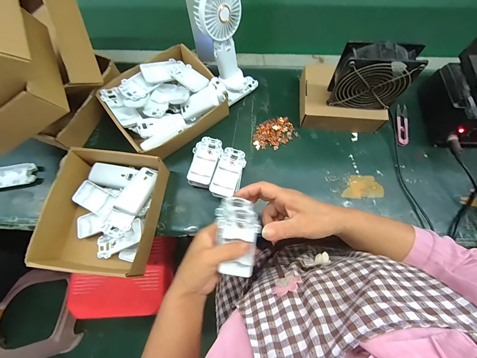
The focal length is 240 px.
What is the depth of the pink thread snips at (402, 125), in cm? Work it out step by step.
Endpoints: (399, 104), (400, 146)
Real size: about 9.0 cm
Size in pixels = sqrt((400 - 399)^2 + (146 - 104)^2) = 42 px
Depth = focal length * real size / size in pixels = 240 * 9.0 / 42 = 51.4 cm
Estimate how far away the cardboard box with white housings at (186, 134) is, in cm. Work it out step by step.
Endpoints: (119, 130), (209, 69)
Real size: about 22.9 cm
Size in pixels = sqrt((209 - 119)^2 + (130 - 69)^2) = 109 px
Depth = focal length * real size / size in pixels = 240 * 22.9 / 109 = 50.4 cm
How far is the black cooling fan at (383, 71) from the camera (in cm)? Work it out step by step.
Endpoints: (335, 68), (424, 68)
Real size: about 15.8 cm
Size in pixels = 424 - 335 = 89 px
Depth = focal length * real size / size in pixels = 240 * 15.8 / 89 = 42.6 cm
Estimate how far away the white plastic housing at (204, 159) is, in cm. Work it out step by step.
Endpoints: (212, 138), (193, 185)
Real size: about 10.1 cm
Size in pixels = sqrt((212 - 193)^2 + (185 - 138)^2) = 51 px
Depth = focal length * real size / size in pixels = 240 * 10.1 / 51 = 47.5 cm
